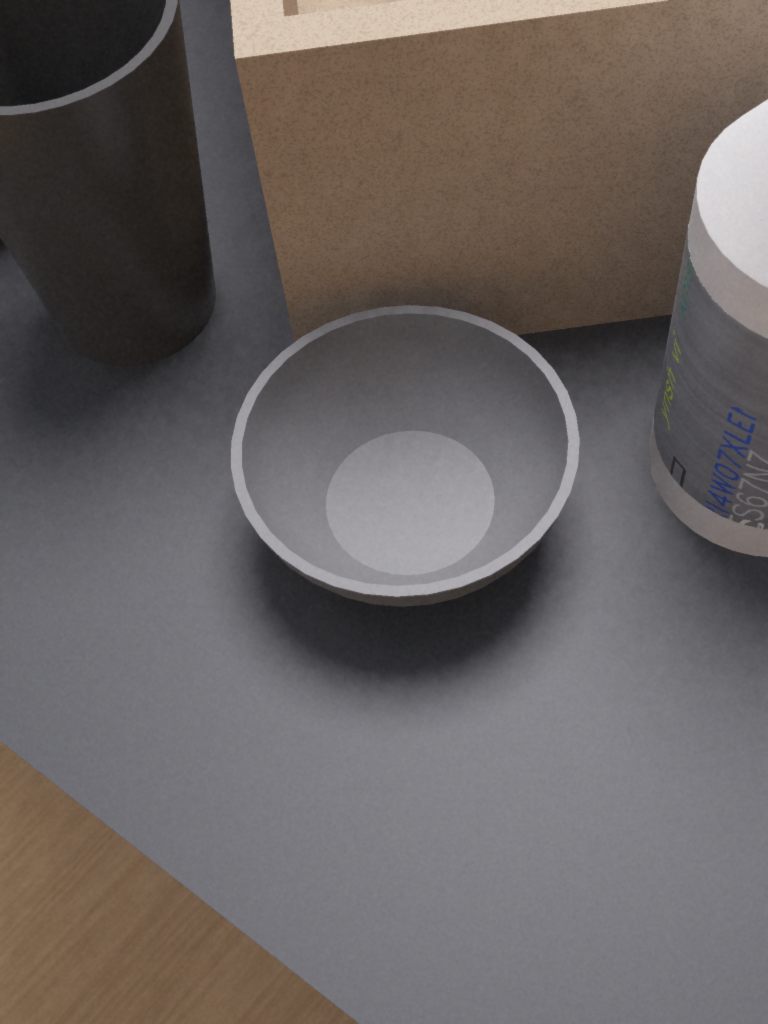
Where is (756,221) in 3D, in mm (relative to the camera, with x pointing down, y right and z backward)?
(-62, 80, -279)

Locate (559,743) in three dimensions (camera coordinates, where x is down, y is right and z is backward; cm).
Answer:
(6.1, 4.6, -34.3)

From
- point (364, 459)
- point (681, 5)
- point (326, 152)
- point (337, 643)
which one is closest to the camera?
point (681, 5)

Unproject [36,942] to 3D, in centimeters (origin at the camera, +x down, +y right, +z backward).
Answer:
(31.3, -25.3, -94.6)

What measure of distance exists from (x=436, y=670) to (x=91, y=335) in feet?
0.50

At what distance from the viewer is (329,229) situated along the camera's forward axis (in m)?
0.36

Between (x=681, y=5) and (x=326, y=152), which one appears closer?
(x=681, y=5)

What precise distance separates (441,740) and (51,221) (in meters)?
0.17

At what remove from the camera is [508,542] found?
0.36 metres

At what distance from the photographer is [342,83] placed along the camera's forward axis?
32.1 cm

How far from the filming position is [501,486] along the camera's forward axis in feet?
1.24

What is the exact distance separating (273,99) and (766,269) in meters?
0.13

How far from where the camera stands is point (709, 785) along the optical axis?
33.4cm

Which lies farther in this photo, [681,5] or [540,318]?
[540,318]

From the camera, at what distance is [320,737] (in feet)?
1.14

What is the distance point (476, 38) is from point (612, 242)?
0.09 metres

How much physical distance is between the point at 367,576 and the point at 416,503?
29mm

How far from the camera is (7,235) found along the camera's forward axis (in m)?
0.37

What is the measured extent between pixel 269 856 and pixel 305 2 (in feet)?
1.08

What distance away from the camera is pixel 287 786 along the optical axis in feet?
1.12

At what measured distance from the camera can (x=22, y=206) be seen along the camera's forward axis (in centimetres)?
34.7

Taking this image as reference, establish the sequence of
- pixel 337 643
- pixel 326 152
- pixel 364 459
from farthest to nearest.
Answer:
1. pixel 364 459
2. pixel 337 643
3. pixel 326 152
